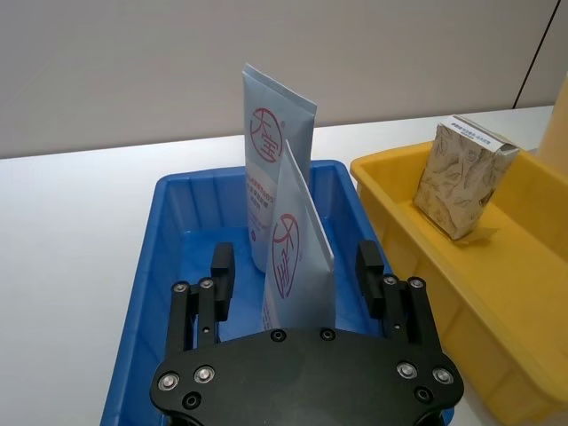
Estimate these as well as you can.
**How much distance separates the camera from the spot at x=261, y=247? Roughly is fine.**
It's roughly 30 centimeters from the lens.

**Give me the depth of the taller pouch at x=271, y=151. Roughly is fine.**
I'd estimate 24 centimeters.

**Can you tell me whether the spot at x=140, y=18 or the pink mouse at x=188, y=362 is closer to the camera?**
There isn't a pink mouse in this view.

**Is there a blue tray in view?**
Yes.

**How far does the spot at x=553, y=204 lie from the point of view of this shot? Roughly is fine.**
The camera is 32 centimeters from the spot at x=553, y=204.

